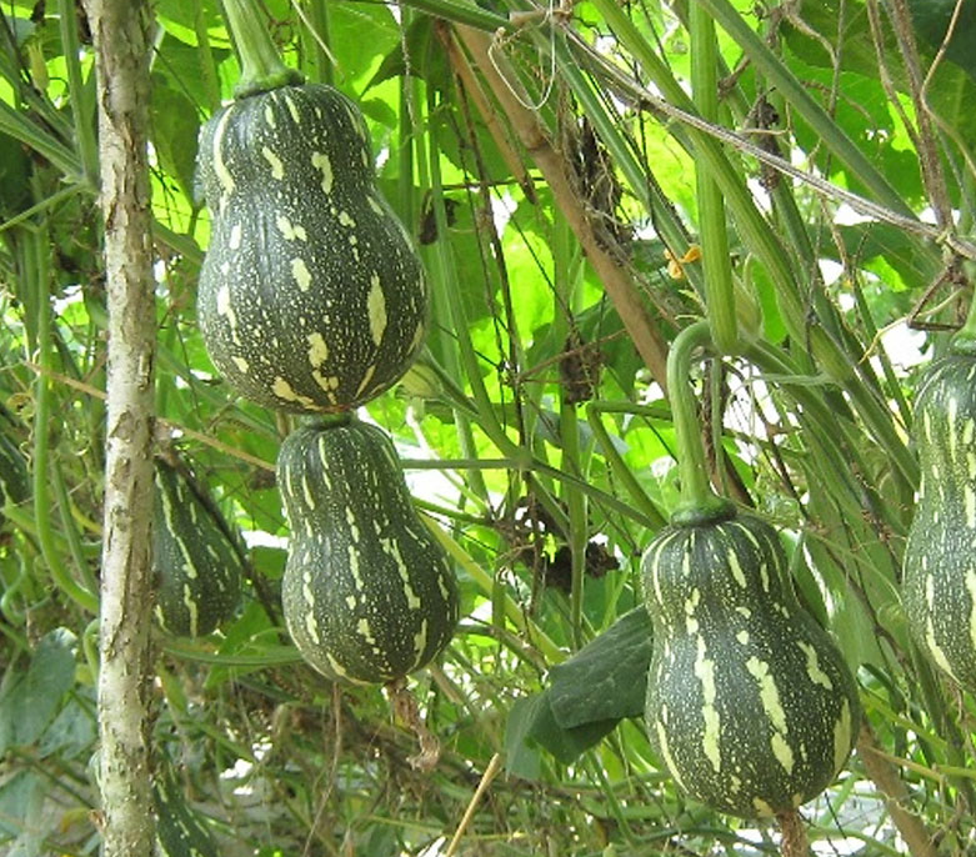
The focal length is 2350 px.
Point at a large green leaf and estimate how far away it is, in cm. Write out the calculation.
Position in the image: (582, 697)
Edge pixels: (509, 770), (650, 631)
Apparent size = sqrt((650 - 509)**2 + (770 - 631)**2) = 198 px
True size ~ 12.8 cm
Depth = focal length * true size / apparent size = 2350 * 12.8 / 198 = 151.9 cm
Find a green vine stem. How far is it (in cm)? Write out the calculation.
Position in the image: (690, 434)
Edge pixels: (682, 331), (697, 524)
Apparent size = sqrt((697 - 682)**2 + (524 - 331)**2) = 194 px
True size ~ 10.7 cm
Depth = focal length * true size / apparent size = 2350 * 10.7 / 194 = 129.6 cm
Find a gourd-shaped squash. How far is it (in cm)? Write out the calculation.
Position in the image: (303, 256)
Edge pixels: (273, 89), (333, 411)
Apparent size = sqrt((333 - 273)**2 + (411 - 89)**2) = 328 px
True size ~ 18.8 cm
Depth = focal length * true size / apparent size = 2350 * 18.8 / 328 = 134.7 cm
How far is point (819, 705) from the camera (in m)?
1.306
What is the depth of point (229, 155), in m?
1.380
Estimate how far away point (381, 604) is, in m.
1.538
